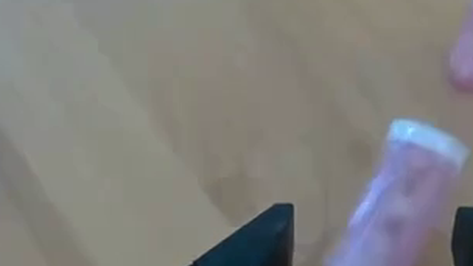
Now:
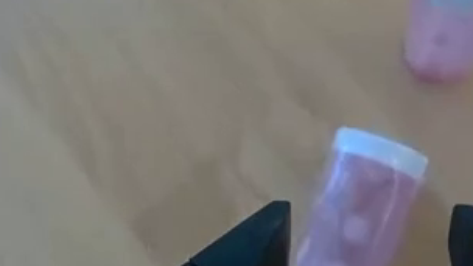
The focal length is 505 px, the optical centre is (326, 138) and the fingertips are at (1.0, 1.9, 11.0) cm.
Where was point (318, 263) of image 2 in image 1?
[368, 232]
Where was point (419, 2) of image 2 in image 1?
out of view
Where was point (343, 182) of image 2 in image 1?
[396, 165]
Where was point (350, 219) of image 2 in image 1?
[398, 197]
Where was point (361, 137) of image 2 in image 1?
[414, 129]
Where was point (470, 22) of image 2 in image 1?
out of view
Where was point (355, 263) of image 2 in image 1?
[399, 236]
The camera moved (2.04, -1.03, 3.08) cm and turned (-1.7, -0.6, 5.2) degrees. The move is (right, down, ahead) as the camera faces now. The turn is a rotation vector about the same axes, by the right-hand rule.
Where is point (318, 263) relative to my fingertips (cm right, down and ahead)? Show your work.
Same point in image 1: (368, 232)
Lens distortion: small
Without the rotation = (368, 232) rotated by (1.7, 0.6, -5.2) degrees = (381, 212)
Parallax in x = 381 − 318 = 63 px
Pixels from centre = 381 − 326 = 55 px
Depth = (focal length × move right − pixels from centre × move ahead) / parallax = (505 × 2.04 − 55 × 3.08) / 63 = (1030.2 − 169.4) / 63 = 860.8 / 63 = 13.7 cm
Right of the camera = (x − centre x) × depth / focal length = (318 − 326) × 13.7 / 505 = -0.2 cm
Down from the camera = (y − centre y) × depth / focal length = (263 − 138) × 13.7 / 505 = 3.4 cm
Offset = (right, down, depth) − fingertips = (-0.2, 3.4, 13.7) − (1.0, 1.9, 11.0) = (-1.2, 1.5, 2.7) cm
Between the fingers? no
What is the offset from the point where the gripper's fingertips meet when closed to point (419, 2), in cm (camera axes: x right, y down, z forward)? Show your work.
Same point in image 1: out of view, so can't triangulate
Estimated depth ≈ 11.5 cm
Right of the camera = (x − centre x) × depth / focal length = (419 − 326) × 11.5 / 505 = 2.1 cm
Down from the camera = (y − centre y) × depth / focal length = (2 − 138) × 11.5 / 505 = -3.1 cm
Offset = (right, down, depth) − fingertips = (2.1, -3.1, 11.5) − (1.0, 1.9, 11.0) = (1.1, -5.0, 0.5) cm
Between the fingers? no
